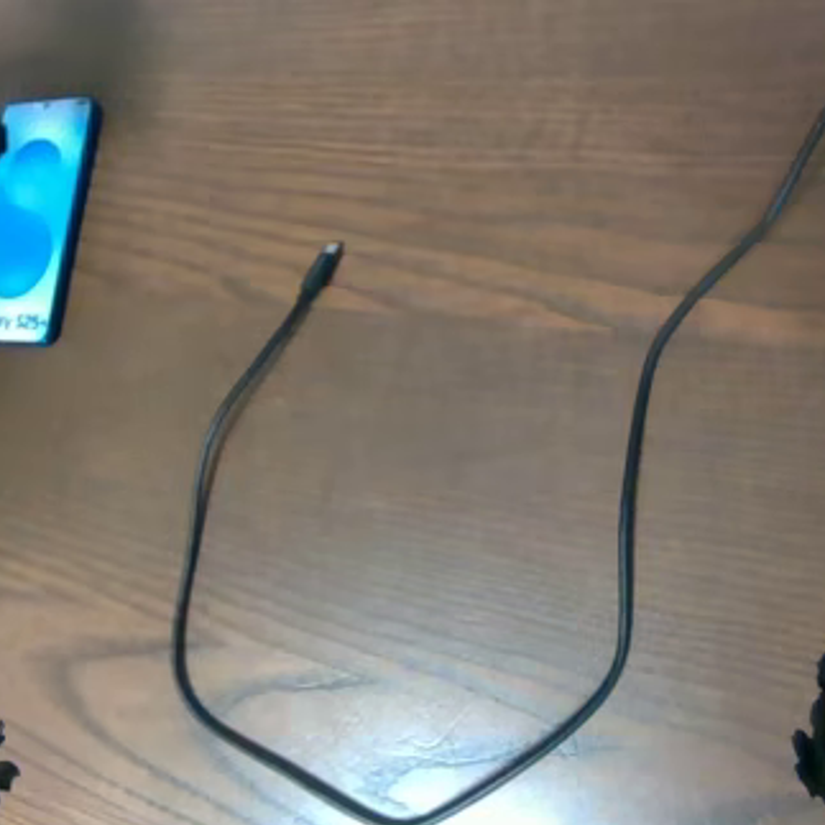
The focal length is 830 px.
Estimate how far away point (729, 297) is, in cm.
36.3
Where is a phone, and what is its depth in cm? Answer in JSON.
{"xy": [11, 310], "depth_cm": 49.2}
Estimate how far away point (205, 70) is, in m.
0.48
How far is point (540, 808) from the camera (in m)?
0.36
